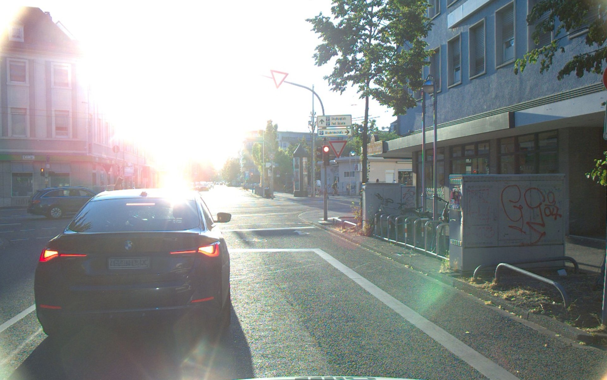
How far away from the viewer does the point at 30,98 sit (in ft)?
126

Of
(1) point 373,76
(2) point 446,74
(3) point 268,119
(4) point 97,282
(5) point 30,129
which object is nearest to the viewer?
(4) point 97,282

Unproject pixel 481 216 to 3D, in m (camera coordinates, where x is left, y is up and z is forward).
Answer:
(-3.02, -0.48, 8.87)

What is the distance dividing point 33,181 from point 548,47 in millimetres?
39735

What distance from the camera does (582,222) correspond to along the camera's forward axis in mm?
13491

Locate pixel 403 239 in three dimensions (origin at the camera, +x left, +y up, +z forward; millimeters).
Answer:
(-2542, -1349, 13638)

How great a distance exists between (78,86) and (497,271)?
3907 cm

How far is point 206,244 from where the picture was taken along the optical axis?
4.69 meters

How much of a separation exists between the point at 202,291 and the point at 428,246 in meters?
7.23

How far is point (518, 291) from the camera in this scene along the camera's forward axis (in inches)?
278

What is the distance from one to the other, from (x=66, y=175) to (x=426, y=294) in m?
48.2

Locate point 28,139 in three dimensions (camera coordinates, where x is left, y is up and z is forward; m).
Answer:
(20.98, 3.38, 38.32)

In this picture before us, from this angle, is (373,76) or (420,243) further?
(373,76)

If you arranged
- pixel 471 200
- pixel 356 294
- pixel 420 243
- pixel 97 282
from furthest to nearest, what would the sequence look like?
pixel 420 243, pixel 471 200, pixel 356 294, pixel 97 282

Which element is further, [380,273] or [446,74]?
[446,74]

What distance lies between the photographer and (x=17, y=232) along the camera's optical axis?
61.0ft

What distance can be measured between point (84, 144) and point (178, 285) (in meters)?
39.7

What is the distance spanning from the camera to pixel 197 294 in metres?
4.61

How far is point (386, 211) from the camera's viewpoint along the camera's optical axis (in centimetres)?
1462

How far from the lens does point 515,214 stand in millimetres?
8986

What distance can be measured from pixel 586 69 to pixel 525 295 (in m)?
3.29

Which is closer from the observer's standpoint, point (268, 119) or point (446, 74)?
point (446, 74)

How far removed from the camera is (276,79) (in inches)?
846
